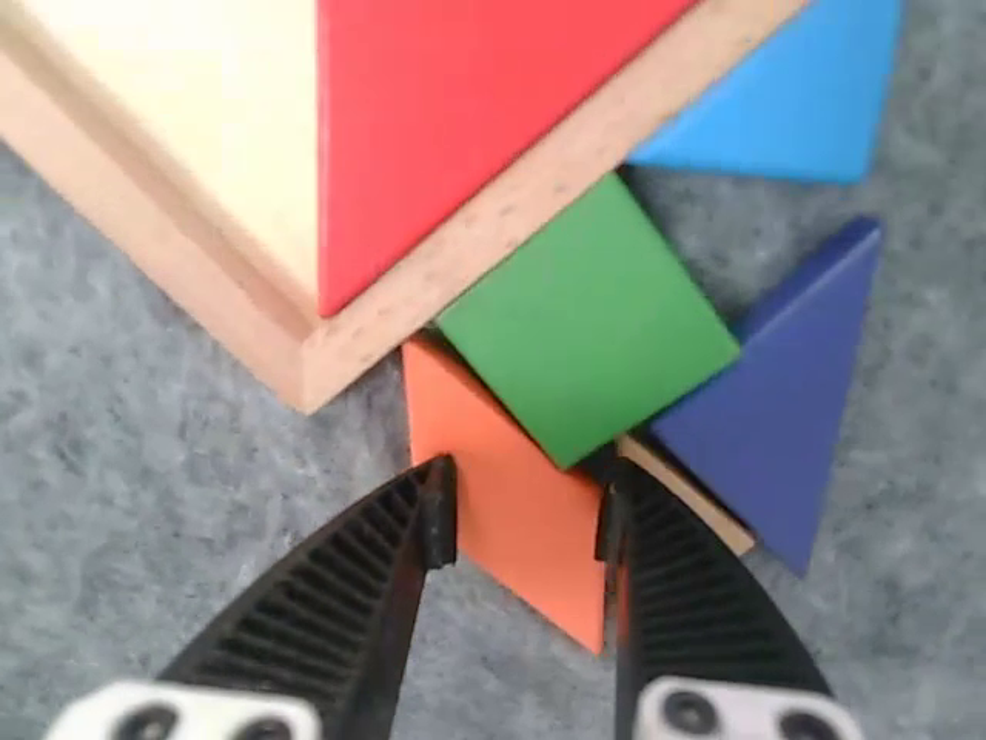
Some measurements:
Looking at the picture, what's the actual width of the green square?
3.5 centimeters
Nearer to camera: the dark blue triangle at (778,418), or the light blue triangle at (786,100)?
The light blue triangle
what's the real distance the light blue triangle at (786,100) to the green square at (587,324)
4.1 centimeters
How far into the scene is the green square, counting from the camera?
10.8 centimeters
